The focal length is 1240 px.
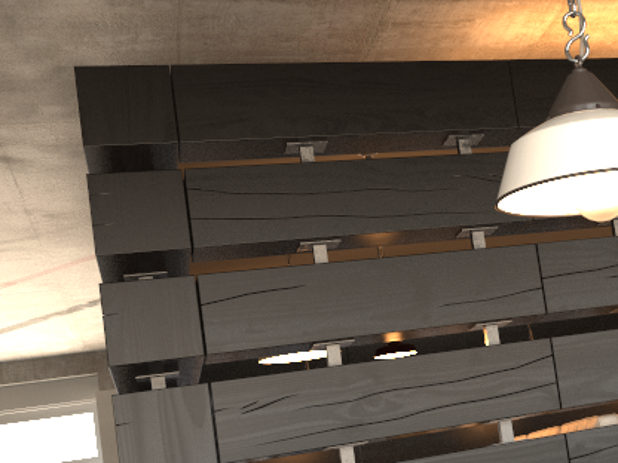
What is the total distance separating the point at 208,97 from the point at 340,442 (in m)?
1.35

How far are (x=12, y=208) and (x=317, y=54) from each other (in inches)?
118

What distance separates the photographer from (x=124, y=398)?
4851 millimetres

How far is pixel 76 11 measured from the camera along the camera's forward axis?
5.55 meters

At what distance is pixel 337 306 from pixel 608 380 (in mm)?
1061

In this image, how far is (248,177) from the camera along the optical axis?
505 cm

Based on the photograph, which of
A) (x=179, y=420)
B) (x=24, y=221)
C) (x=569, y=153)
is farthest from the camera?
(x=24, y=221)

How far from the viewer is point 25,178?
795 cm

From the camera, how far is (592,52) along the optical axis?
20.8ft

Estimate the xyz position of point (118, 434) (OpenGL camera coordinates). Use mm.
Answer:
(-589, -689, -4826)

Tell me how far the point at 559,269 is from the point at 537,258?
98 mm

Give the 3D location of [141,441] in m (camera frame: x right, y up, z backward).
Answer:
(-0.52, -0.72, -4.83)

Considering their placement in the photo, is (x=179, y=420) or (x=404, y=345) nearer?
(x=179, y=420)

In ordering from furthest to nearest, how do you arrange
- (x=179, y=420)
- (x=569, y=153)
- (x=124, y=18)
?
1. (x=124, y=18)
2. (x=179, y=420)
3. (x=569, y=153)

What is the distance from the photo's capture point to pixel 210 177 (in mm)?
5037

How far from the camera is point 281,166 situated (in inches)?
200

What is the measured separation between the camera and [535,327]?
11.0m

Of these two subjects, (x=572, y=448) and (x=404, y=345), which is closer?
(x=572, y=448)

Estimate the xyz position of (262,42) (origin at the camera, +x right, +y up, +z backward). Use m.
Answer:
(-0.18, 0.82, -5.98)

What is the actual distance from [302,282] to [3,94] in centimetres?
208

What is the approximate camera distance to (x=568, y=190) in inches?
94.3

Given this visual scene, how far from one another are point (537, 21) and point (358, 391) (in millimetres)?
1993
